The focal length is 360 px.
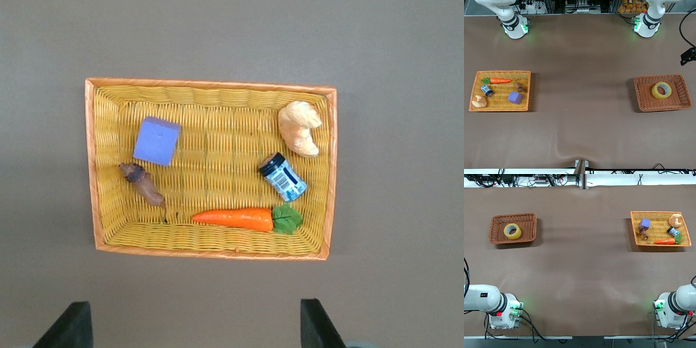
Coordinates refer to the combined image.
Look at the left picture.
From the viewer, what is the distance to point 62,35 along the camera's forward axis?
59.2cm

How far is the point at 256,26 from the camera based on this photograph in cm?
59.6

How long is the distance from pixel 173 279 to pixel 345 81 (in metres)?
0.471

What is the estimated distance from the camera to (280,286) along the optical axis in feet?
2.193

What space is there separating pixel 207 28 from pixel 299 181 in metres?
0.298

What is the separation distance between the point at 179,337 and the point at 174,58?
0.520 m

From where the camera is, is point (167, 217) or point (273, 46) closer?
point (273, 46)

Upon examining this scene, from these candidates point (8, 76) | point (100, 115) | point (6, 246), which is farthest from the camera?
point (6, 246)

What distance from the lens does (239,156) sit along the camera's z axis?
2.046ft

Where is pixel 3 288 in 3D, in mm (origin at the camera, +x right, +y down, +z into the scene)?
(-438, 220, 660)

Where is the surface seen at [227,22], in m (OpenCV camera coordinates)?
(-0.008, -0.253, 0.594)

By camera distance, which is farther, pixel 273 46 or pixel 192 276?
pixel 192 276

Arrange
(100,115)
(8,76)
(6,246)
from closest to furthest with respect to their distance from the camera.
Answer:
(100,115) → (8,76) → (6,246)

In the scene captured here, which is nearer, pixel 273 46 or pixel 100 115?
pixel 100 115

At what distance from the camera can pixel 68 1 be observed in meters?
0.584

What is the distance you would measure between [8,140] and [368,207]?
655 millimetres

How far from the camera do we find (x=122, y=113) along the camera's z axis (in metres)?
0.603

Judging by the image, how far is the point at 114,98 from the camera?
0.582 metres

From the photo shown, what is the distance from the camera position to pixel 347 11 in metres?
0.595

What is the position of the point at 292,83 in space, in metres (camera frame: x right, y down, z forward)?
(0.103, -0.155, 0.611)

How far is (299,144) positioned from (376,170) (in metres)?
0.166

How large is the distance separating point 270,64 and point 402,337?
1.884 feet

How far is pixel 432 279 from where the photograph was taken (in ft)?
2.204
